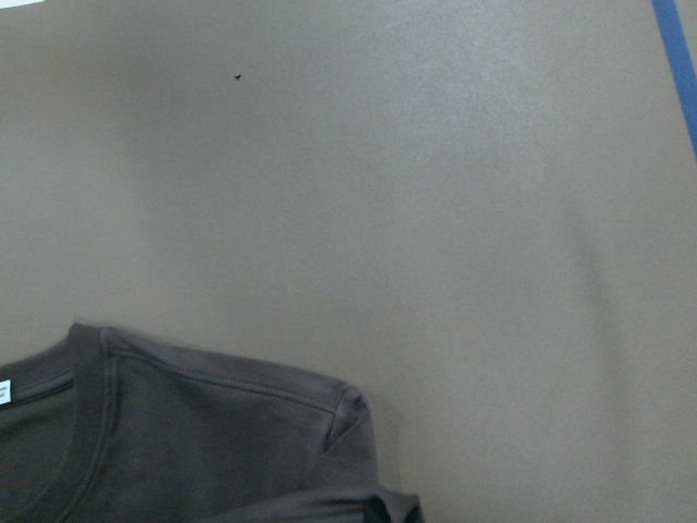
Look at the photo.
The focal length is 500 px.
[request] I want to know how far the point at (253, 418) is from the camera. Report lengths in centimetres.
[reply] 25.4 centimetres
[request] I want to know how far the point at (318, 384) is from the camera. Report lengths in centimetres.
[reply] 25.1 centimetres
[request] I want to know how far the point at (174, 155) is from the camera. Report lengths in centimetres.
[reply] 27.5 centimetres
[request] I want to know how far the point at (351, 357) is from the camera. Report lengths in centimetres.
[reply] 25.2 centimetres
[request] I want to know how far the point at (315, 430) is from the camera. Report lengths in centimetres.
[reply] 24.8 centimetres
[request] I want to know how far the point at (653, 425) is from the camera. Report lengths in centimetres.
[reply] 23.1 centimetres
